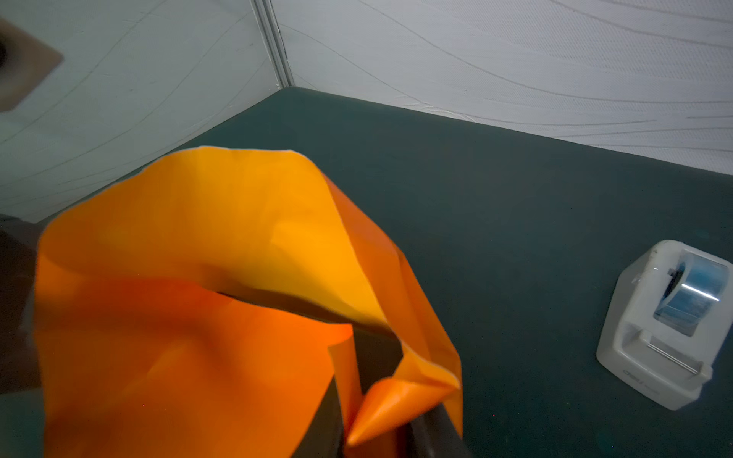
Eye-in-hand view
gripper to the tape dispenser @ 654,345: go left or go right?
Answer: right
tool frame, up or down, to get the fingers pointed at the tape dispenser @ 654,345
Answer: down
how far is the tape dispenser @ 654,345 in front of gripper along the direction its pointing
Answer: approx. 7.1 centimeters
